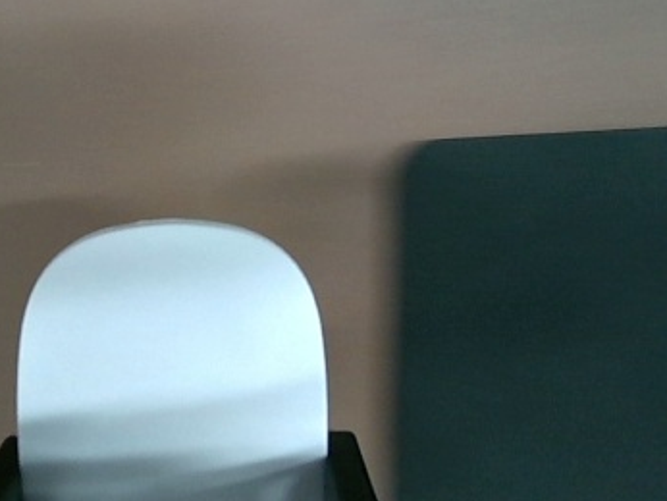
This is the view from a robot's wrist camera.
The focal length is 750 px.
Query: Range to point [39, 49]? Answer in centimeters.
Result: Around 17.4 cm
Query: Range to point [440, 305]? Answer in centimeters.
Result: Around 22.4 cm
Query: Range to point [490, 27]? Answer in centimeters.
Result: Around 19.8 cm
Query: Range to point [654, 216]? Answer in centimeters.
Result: Around 22.8 cm
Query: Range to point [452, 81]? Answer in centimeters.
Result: Around 20.1 cm
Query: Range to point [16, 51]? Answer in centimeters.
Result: Around 17.3 cm
